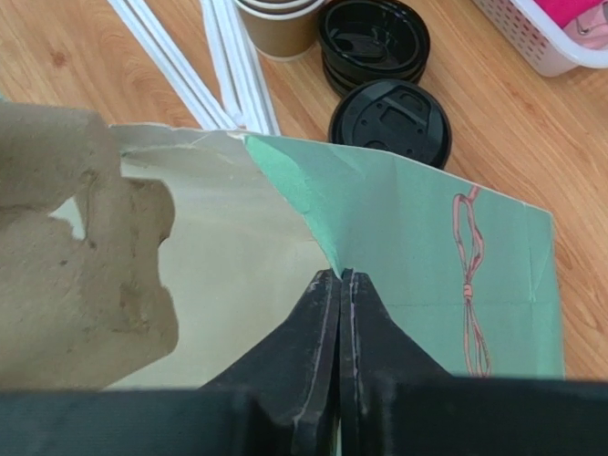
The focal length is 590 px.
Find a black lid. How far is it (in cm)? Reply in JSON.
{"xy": [389, 117], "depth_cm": 41.7}
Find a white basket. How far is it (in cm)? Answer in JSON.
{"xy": [535, 35], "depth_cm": 47.5}
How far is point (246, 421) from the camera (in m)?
0.04
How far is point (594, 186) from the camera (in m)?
0.52
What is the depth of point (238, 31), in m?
0.54
